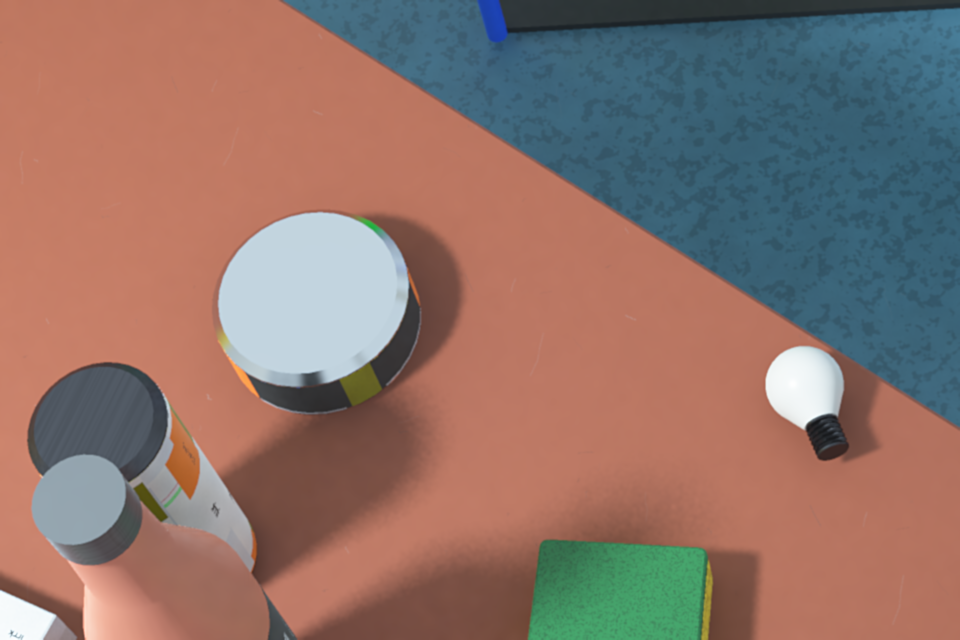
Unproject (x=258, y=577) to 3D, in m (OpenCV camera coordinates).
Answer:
(-0.091, 0.106, 0.915)

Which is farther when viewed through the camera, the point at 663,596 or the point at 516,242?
the point at 516,242

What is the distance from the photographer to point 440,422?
3.064 ft

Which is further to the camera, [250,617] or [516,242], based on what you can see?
[516,242]

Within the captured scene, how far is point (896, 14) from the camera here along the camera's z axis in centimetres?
177.1

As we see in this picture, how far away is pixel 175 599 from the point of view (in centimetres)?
72.6

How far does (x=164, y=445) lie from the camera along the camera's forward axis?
2.641ft

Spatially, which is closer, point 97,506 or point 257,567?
point 97,506

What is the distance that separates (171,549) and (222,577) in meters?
0.03

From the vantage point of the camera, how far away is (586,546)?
34.05 inches

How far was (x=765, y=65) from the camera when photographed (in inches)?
69.66

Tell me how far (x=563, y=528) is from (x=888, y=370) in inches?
30.42

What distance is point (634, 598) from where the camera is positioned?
2.793 ft

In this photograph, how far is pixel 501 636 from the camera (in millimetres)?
884

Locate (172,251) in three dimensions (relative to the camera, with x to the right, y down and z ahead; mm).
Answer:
(-138, -31, 998)

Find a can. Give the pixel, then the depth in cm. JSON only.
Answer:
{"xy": [317, 311], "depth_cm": 92.9}

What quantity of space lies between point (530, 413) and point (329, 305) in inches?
3.75

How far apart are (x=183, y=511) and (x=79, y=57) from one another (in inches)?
12.08
